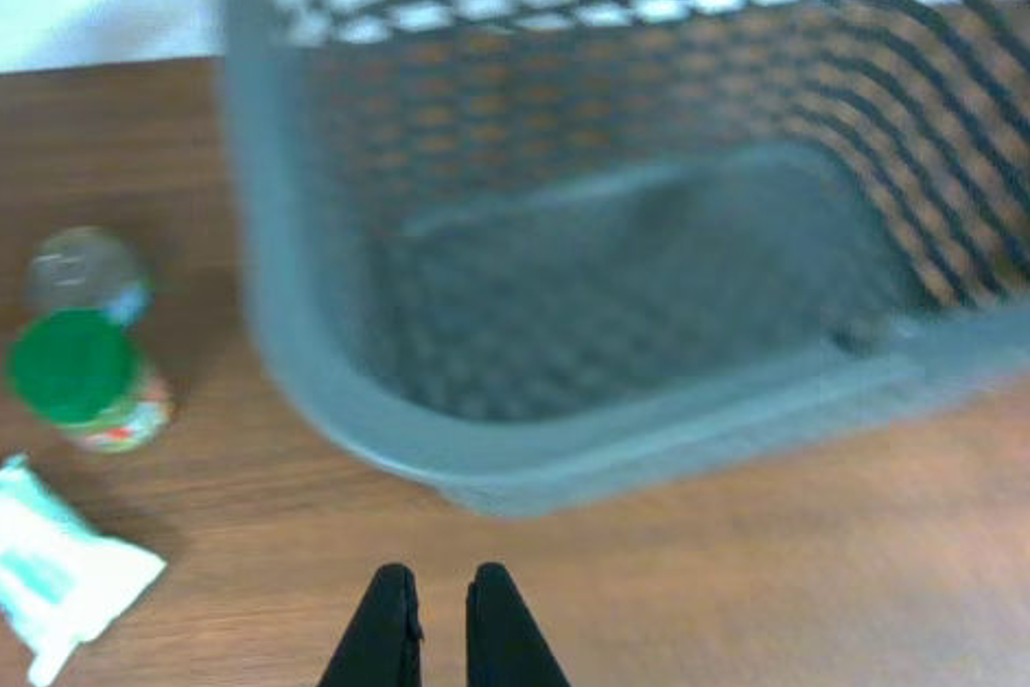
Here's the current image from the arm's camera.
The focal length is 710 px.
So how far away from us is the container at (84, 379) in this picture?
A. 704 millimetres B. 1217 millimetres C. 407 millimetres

C. 407 millimetres

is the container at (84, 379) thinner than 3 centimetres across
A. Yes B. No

B. No

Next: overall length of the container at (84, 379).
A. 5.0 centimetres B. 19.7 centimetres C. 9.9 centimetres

C. 9.9 centimetres

